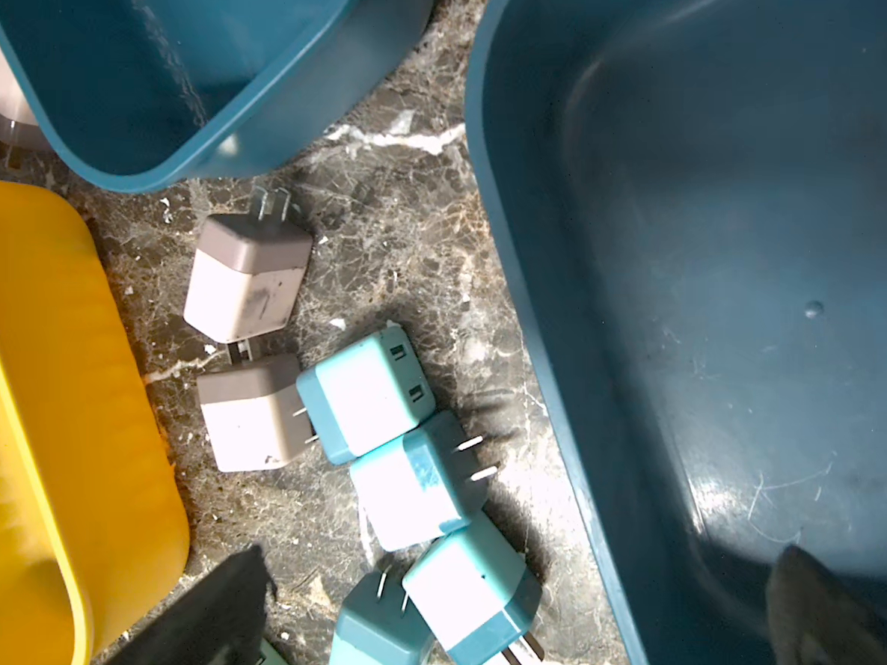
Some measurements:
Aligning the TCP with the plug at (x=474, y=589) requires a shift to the left.
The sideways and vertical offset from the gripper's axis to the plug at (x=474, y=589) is 1.5 centimeters left and 10.4 centimeters down.
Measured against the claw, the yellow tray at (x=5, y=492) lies left.
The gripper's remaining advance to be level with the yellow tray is 16.0 centimeters.
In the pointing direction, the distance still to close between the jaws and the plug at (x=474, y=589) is 6.7 centimeters.
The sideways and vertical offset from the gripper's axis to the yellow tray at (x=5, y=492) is 31.5 centimeters left and 15.9 centimeters down.
